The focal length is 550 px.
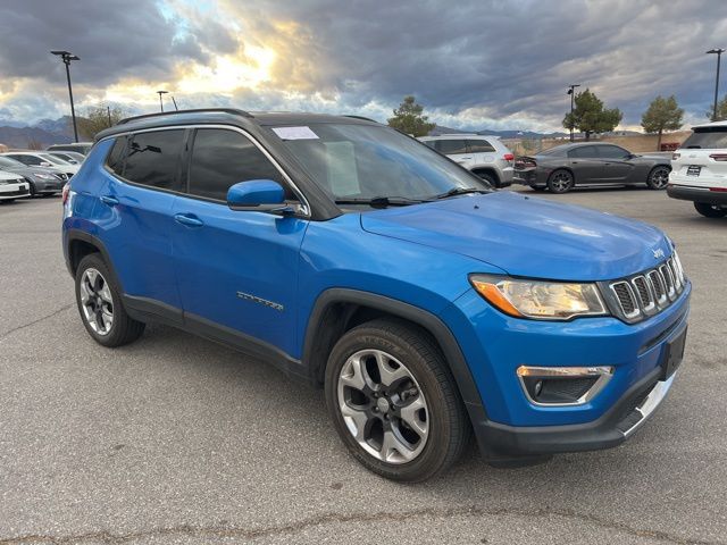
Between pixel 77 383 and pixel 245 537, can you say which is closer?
pixel 245 537

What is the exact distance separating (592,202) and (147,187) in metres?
11.9

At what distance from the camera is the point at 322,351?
2.83 metres

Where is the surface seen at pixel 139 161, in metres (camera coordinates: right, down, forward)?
(-1.61, -0.80, 3.98)

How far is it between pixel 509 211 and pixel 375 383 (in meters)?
1.17

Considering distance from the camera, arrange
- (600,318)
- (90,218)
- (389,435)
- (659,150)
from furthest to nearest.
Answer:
(659,150)
(90,218)
(389,435)
(600,318)

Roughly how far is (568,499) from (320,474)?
1.17 m

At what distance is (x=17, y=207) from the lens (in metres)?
16.3

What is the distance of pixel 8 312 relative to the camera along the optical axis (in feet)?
17.9

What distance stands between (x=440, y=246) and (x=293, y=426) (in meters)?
1.49

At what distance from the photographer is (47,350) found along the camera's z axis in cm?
442

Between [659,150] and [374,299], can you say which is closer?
[374,299]

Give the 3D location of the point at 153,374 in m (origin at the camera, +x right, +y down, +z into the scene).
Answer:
(-1.49, 0.72, 3.95)

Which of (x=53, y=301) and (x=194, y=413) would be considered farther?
(x=53, y=301)

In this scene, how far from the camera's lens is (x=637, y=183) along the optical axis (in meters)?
16.6

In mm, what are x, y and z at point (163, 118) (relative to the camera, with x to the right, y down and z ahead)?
(-1440, -1105, 3979)

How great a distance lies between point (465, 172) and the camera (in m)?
4.01

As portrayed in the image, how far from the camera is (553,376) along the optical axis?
85.5 inches

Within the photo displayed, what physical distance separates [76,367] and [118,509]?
1906mm

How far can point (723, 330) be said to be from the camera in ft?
15.0

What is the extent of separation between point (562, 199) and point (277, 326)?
43.3ft

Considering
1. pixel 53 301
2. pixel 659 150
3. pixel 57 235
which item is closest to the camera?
pixel 53 301

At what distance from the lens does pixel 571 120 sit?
5147 centimetres
